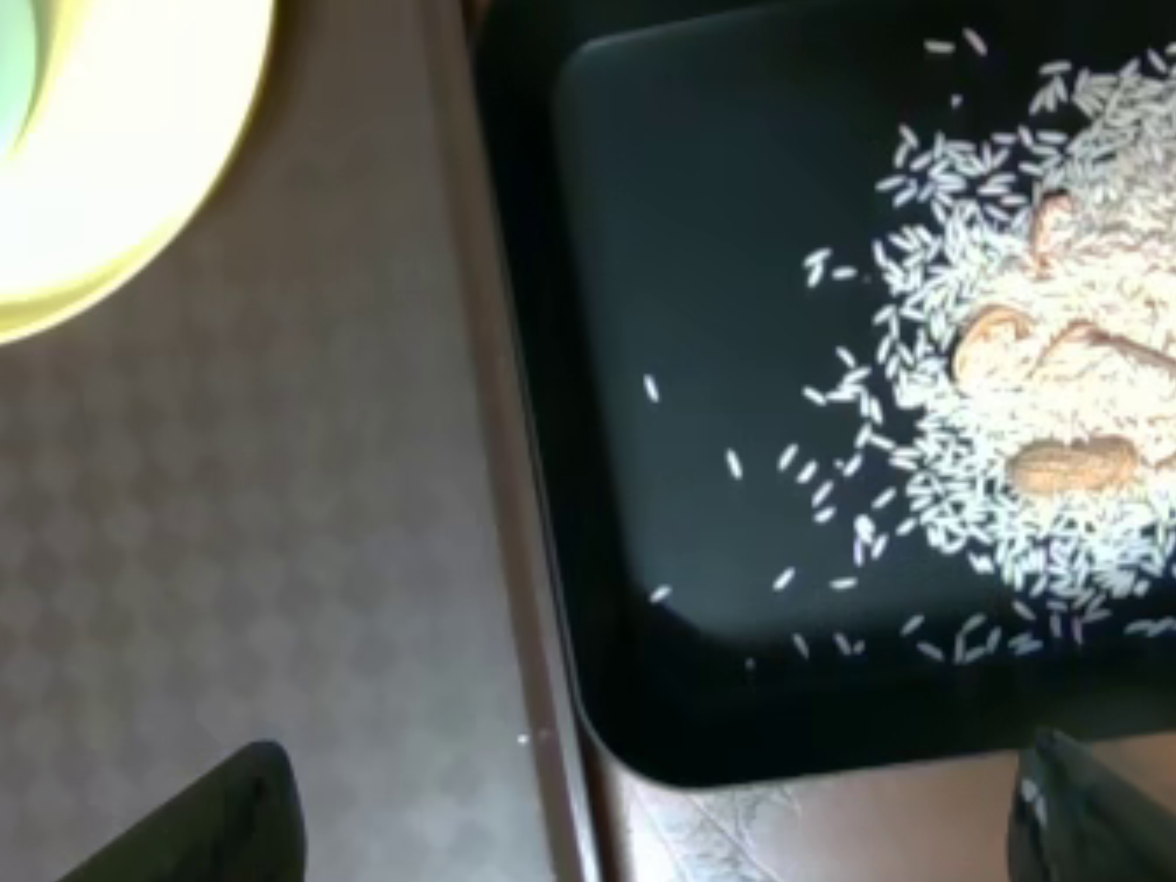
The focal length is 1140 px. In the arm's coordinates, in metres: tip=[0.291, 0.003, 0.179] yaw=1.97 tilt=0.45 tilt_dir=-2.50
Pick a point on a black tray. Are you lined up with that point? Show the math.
Black tray: at (701, 64)
Where the gripper would land: (726, 564)
Offset right in the image ≈ -0.006 m
Offset up in the image ≈ 0.123 m
Image right, in the arm's axes = (cos(yaw), sin(yaw)) = (cos(1.97), sin(1.97)) = (-0.389, 0.921)
Image up, in the arm's axes = (-sin(yaw), cos(yaw)) = (-0.921, -0.389)
Move = offset right · image right + offset up · image up = -0.006 · (-0.389, 0.921) + 0.123 · (-0.921, -0.389) = (-0.111, -0.053) m
New position = tip + move = (0.291, 0.003) + (-0.111, -0.053) = (0.180, -0.050) m
Distance to move = √((-0.111)² + (-0.053)²) = 0.123 m
Lined up (within 0.02 m)? 0.123 ≥ 0.02, so no
